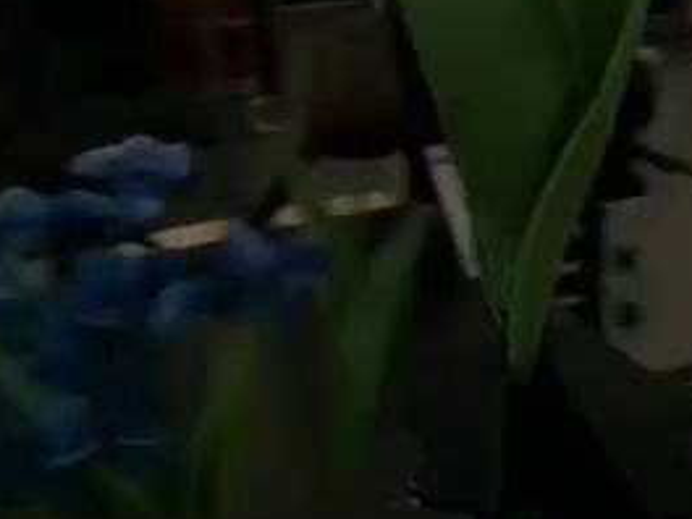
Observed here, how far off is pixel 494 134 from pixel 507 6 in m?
0.015

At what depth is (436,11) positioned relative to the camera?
0.325ft

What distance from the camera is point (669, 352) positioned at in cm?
229.3

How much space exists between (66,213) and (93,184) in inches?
0.53

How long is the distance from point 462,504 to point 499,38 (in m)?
0.059

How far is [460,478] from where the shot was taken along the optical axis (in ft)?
0.207

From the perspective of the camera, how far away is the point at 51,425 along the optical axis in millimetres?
238

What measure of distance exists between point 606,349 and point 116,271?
0.666 ft

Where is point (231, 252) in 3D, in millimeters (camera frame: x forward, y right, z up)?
(248, -32, 2)

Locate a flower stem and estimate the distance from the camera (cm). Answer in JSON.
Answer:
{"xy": [522, 108], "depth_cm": 9.9}

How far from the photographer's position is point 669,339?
2.364m

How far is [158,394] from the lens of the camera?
24.8 cm

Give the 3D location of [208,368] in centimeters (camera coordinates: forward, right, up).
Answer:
(24.7, -3.8, -3.0)

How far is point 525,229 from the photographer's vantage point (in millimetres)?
101

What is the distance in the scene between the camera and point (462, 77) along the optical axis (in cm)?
10.0
